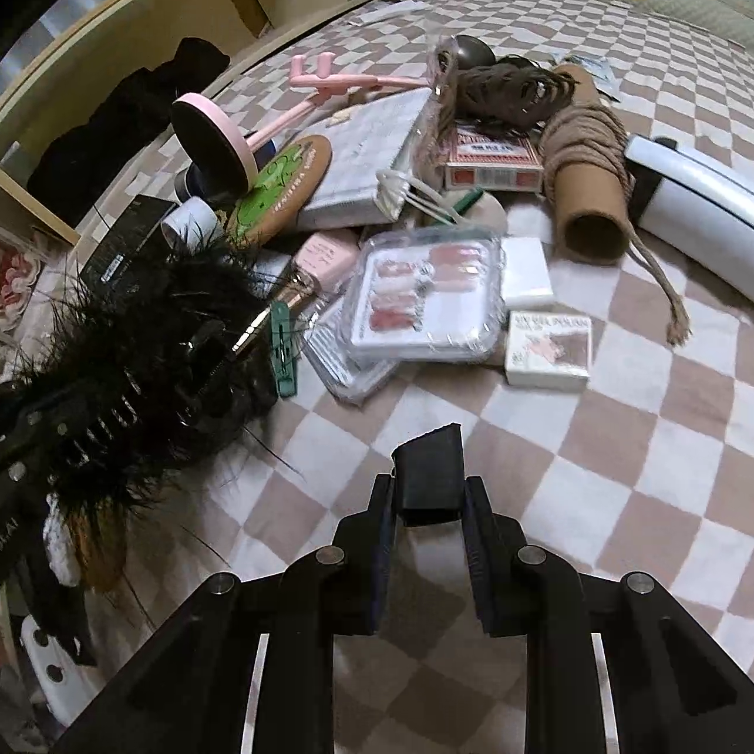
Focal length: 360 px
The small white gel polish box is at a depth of 6in.
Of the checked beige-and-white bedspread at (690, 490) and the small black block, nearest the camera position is the small black block.
